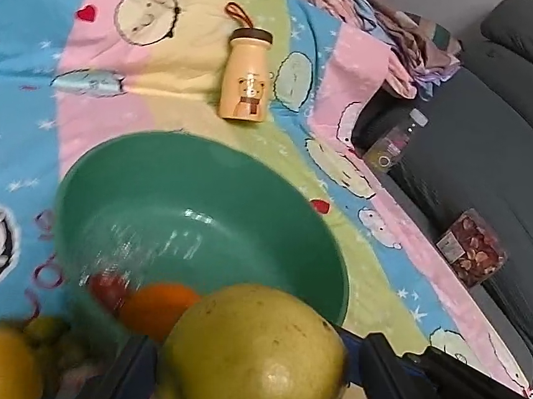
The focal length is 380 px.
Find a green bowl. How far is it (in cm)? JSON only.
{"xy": [201, 211], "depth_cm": 34.0}
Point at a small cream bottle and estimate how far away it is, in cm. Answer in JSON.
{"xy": [245, 74], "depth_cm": 50.0}
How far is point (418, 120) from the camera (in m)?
0.710
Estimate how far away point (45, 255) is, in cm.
25.0
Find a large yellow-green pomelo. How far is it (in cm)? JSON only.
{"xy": [253, 363], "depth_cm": 9.6}
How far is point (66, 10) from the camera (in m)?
0.361
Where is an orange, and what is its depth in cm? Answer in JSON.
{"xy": [158, 306], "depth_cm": 21.9}
